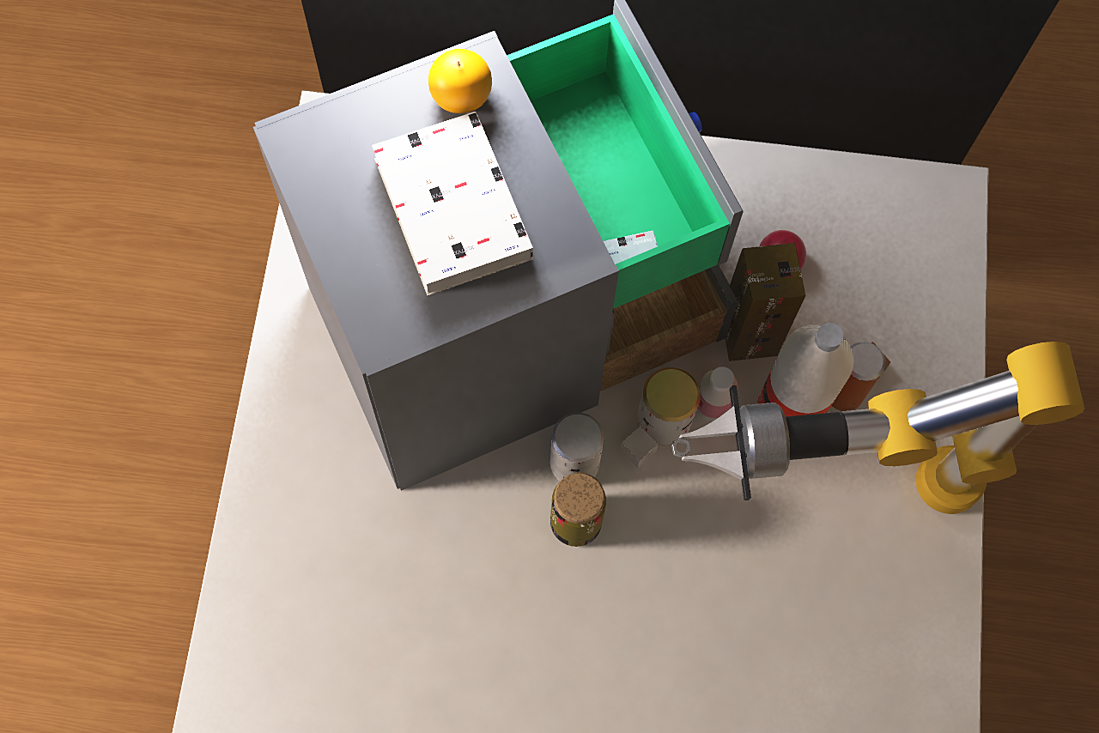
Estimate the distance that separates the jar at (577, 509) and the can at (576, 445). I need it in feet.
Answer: 0.3 feet
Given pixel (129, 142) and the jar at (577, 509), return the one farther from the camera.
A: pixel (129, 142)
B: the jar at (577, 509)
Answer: A: pixel (129, 142)
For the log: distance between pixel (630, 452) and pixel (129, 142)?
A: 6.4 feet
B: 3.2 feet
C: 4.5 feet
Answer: C: 4.5 feet
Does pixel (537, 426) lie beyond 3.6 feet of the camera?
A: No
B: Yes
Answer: B: Yes
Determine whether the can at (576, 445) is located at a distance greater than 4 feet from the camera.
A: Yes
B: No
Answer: A: Yes
